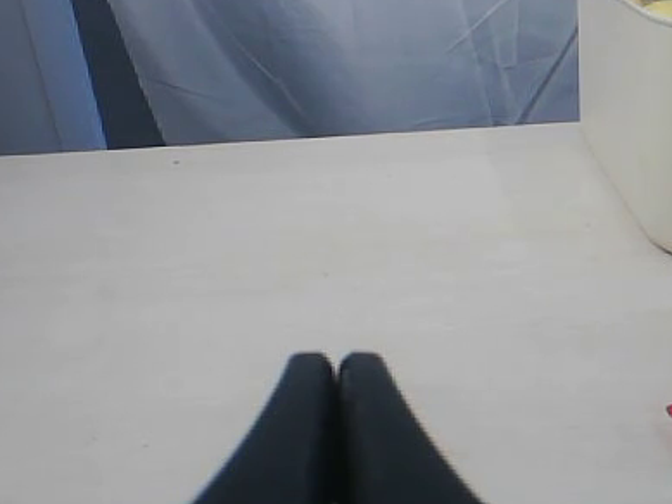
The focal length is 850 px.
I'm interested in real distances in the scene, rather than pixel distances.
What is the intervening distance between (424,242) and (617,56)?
6.61 inches

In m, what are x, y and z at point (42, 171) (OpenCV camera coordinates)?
(-0.248, -0.068, 0.717)

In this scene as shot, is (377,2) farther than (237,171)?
Yes

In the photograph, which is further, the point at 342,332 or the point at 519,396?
the point at 342,332

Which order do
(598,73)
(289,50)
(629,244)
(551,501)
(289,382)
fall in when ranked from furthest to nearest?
(289,50) → (598,73) → (629,244) → (551,501) → (289,382)

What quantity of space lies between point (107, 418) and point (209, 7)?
0.569m

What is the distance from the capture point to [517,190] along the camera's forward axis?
611 mm

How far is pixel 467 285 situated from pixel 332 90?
45.4 centimetres

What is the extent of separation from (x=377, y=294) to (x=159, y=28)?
55.0cm

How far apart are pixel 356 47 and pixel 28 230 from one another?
0.400 metres

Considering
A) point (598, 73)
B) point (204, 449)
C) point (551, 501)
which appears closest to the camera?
point (551, 501)

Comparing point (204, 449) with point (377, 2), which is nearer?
point (204, 449)

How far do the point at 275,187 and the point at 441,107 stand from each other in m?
0.307

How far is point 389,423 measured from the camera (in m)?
0.097

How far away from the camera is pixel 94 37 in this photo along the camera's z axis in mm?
999

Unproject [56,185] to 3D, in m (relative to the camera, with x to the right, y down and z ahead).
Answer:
(-0.227, -0.054, 0.690)

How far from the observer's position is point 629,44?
492 millimetres

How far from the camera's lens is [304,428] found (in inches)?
3.74

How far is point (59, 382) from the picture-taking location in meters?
0.473

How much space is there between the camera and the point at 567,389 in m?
0.430

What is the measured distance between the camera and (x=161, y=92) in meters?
0.999

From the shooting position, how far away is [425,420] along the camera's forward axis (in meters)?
0.421

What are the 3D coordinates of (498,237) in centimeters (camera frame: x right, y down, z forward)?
(10.6, -1.0, 55.8)
